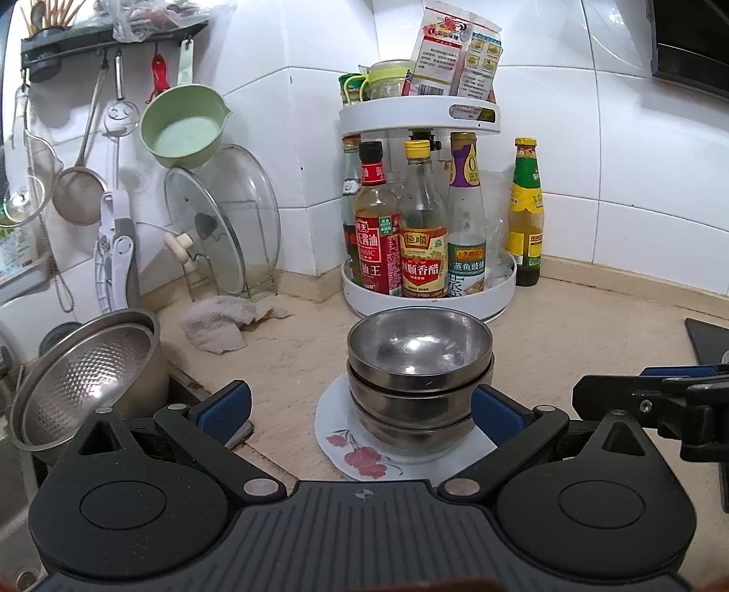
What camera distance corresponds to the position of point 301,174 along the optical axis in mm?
523

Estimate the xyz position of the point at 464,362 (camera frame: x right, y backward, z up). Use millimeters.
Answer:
(78, -252, -42)

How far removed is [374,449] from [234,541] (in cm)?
24.1

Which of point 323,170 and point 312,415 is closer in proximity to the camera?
point 312,415

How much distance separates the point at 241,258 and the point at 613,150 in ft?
2.194

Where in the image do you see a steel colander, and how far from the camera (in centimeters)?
(86, 378), 36.5 centimeters

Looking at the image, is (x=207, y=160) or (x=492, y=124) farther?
(x=207, y=160)

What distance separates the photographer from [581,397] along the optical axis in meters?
0.115

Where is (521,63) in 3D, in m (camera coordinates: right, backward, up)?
(0.288, -0.451, 0.445)

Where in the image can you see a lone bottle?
[526, 214]

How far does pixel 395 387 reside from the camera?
21.9cm

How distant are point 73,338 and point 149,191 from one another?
1.176 feet

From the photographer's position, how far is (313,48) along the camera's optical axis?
0.455 meters

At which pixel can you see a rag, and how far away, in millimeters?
[223, 323], 499 millimeters

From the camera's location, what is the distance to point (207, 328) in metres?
0.494

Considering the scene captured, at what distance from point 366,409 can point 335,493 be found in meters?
0.185

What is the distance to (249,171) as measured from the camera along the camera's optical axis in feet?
1.712

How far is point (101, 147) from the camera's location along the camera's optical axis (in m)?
0.453

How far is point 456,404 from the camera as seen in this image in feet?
0.737

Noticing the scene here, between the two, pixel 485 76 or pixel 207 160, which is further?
pixel 207 160
